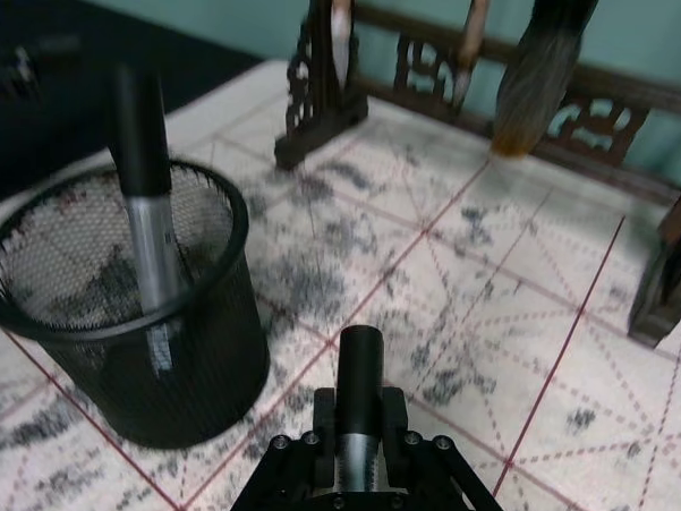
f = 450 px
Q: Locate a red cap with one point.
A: This photo doesn't show any red cap.
Q: What's the distance to the cap at x=360, y=363 from the camera position (cm)?
A: Roughly 16.4 cm.
Q: which one closer to camera, the spot at x=318, y=25 or the spot at x=460, y=67?
A: The spot at x=460, y=67.
Q: Between the spot at x=42, y=138 and the spot at x=483, y=277, which is further from where the shot was taken?
A: The spot at x=42, y=138.
